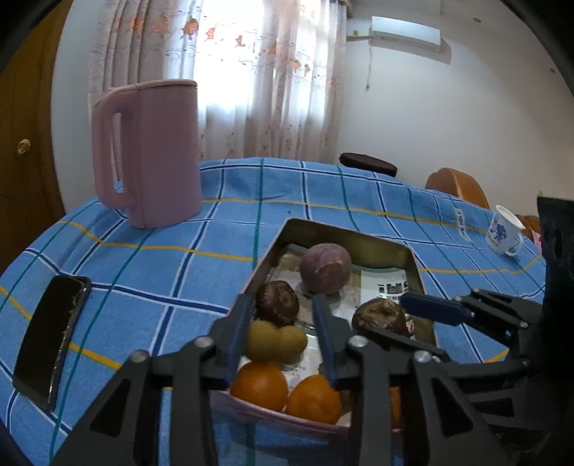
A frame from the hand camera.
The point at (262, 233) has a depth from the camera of 0.30 meters.
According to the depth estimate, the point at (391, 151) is 2.14 meters from the camera.
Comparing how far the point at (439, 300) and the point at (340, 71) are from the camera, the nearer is the point at (439, 300).
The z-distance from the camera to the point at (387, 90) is 1.81 meters.
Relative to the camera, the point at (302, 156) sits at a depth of 2.02 meters.
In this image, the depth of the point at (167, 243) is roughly 0.26 meters.
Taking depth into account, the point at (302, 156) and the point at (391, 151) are 1.10 meters apart.
